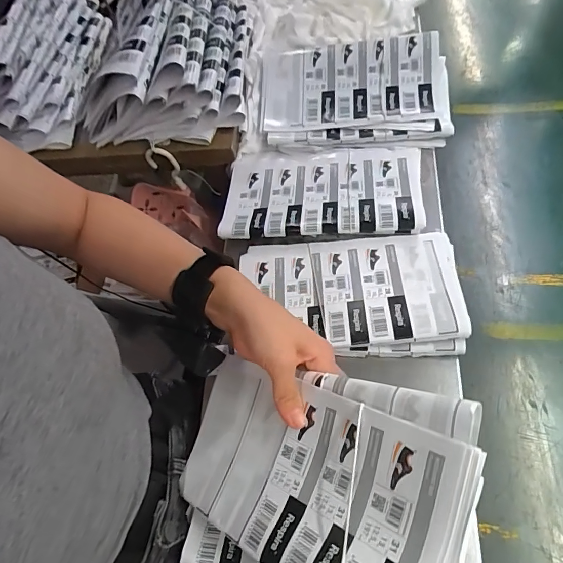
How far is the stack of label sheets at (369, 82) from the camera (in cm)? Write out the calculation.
Endpoints: (259, 110), (447, 86)
Physical size ~ 26.2 cm
Size in pixels = sqrt((447 - 259)**2 + (110 - 86)**2) = 190 px
Focal length ~ 400 px
Depth = focal length * physical size / size in pixels = 400 * 26.2 / 190 = 55.2 cm
